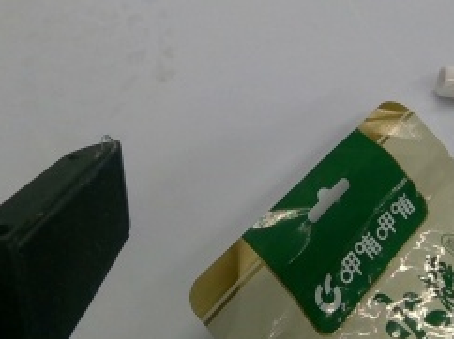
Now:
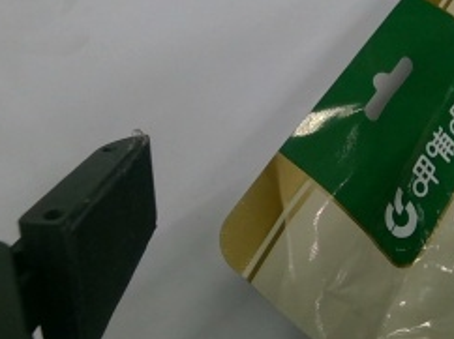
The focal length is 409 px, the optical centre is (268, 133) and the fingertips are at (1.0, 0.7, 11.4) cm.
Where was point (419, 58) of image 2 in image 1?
[355, 180]
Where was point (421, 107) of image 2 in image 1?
[353, 216]
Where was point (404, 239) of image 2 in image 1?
[329, 314]
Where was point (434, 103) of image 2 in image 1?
[365, 214]
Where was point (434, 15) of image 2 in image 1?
[371, 149]
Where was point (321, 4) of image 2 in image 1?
[300, 128]
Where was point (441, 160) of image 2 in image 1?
[367, 257]
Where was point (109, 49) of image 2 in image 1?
[139, 147]
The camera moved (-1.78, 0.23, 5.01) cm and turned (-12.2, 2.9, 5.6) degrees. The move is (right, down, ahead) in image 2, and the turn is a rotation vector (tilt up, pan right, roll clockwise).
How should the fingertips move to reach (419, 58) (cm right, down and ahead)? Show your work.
Match in image 1: (355, 180)
Lens distortion: small
Corrected for the turn = (355, 180) rotated by (12.2, -2.9, -5.6) degrees = (333, 85)
Parallax in x = 333 - 419 = -86 px
Pixels from centre = 333 - 268 = 65 px
Depth = (focal length * move right - pixels from centre * move ahead) / parallax = (409 * (-1.78) - 65 * 5.01) / (-86) = (-728.02 - 325.65) / (-86) = -1053.67 / (-86) = 12.3 cm
Right of the camera = (x - centre x) * depth / focal length = (419 - 268) * 12.3 / 409 = 4.5 cm
Down from the camera = (y - centre y) * depth / focal length = (58 - 133) * 12.3 / 409 = -2.3 cm
From the fingertips = (right, down, depth) - fingertips = (4.5, -2.3, 12.3) - (1.0, 0.7, 11.4) = (3.5, -3.0, 0.9) cm
Would closing now pinch that exact spot? no
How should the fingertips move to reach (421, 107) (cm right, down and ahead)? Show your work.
Match in image 1: (353, 216)
Lens distortion: small
Corrected for the turn = (353, 216) rotated by (12.2, -2.9, -5.6) degrees = (334, 120)
Parallax in x = 334 - 421 = -87 px
Pixels from centre = 334 - 268 = 66 px
Depth = (focal length * move right - pixels from centre * move ahead) / parallax = (409 * (-1.78) - 66 * 5.01) / (-87) = (-728.02 - 330.66) / (-87) = -1058.68 / (-87) = 12.2 cm
Right of the camera = (x - centre x) * depth / focal length = (421 - 268) * 12.2 / 409 = 4.6 cm
Down from the camera = (y - centre y) * depth / focal length = (107 - 133) * 12.2 / 409 = -0.8 cm
From the fingertips = (right, down, depth) - fingertips = (4.6, -0.8, 12.2) - (1.0, 0.7, 11.4) = (3.6, -1.5, 0.8) cm
Would closing now pinch that exact spot? maybe
